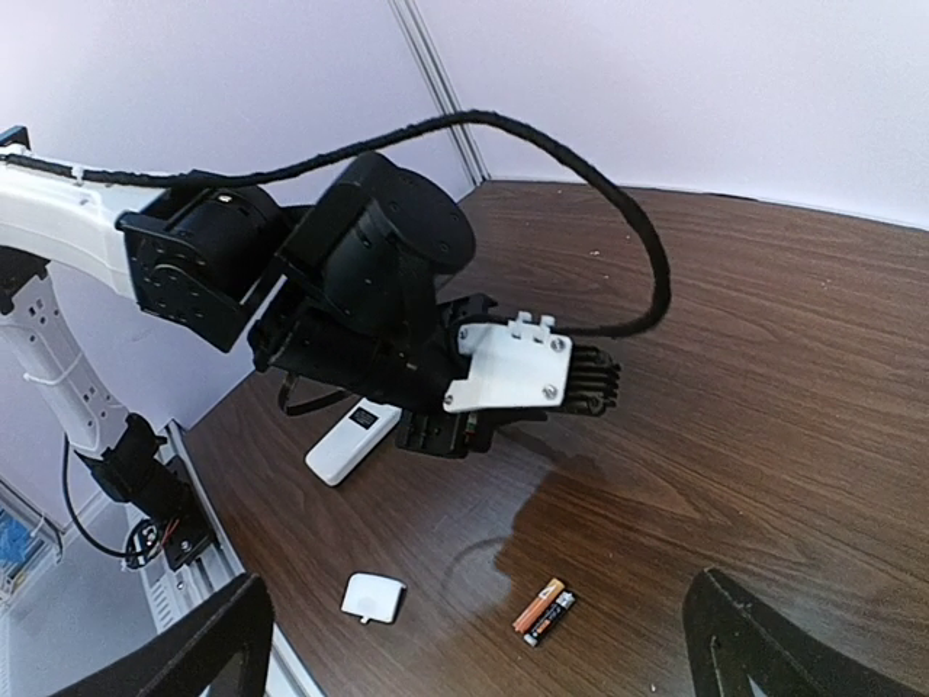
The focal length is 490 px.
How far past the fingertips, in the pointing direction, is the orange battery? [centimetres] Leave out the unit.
14.3

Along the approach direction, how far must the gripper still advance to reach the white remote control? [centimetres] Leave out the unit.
34.6

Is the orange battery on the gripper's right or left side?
right

